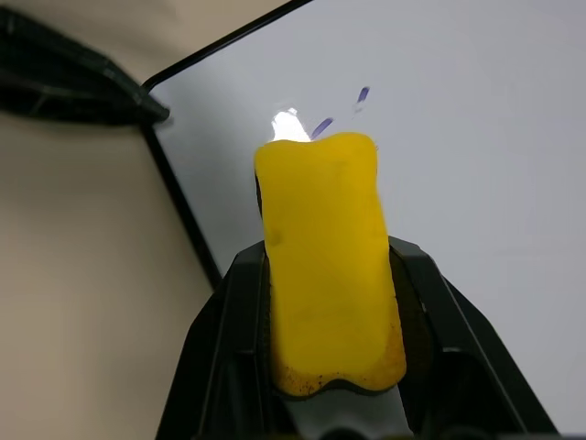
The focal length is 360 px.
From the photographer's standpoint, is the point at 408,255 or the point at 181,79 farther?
the point at 181,79

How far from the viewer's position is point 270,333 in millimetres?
75

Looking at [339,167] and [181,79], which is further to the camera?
[181,79]

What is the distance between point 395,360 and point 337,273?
0.069ft

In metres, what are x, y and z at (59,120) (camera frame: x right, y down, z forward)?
(-0.077, -0.033, 0.120)

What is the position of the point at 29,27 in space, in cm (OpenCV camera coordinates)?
(-7.1, -5.3, 9.7)

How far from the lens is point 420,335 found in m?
0.067

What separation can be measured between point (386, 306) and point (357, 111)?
78 millimetres

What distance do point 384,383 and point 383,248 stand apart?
0.029m

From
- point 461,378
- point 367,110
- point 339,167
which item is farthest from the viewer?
point 367,110

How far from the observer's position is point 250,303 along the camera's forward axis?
6.8cm

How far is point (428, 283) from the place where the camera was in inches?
2.84

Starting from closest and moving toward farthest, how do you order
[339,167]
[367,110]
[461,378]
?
[461,378] → [339,167] → [367,110]

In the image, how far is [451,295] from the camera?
69 mm

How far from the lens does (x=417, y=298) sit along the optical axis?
2.74 inches

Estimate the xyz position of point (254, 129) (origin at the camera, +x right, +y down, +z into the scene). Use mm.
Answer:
(-12, -32, 130)

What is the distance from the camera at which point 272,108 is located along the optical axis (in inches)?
5.19

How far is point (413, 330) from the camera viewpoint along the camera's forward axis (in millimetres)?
70

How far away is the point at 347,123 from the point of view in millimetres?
128

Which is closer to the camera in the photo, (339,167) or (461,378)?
(461,378)

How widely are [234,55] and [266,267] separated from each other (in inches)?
3.70

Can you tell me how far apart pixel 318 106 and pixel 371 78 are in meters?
0.023
